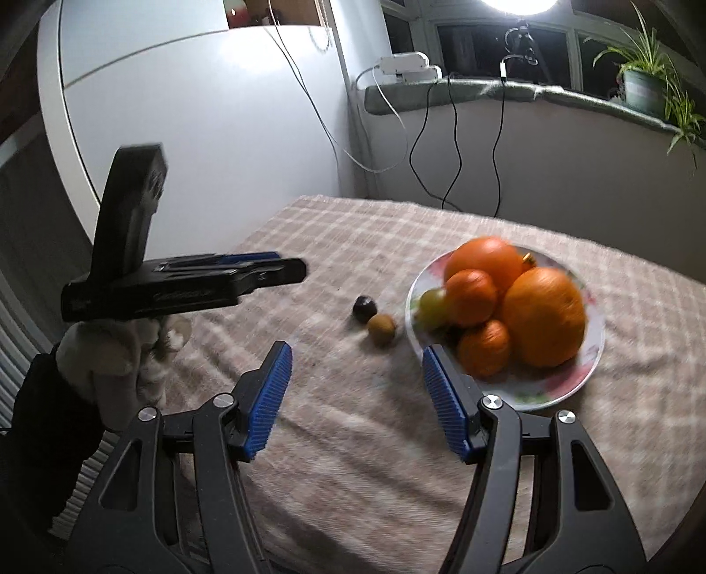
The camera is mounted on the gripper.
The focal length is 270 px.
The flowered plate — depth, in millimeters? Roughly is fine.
129 millimetres.
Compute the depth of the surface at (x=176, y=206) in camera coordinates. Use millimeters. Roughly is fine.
351 millimetres.
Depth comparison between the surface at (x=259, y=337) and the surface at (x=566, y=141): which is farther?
The surface at (x=566, y=141).
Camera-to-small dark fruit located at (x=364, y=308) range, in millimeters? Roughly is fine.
250 millimetres.
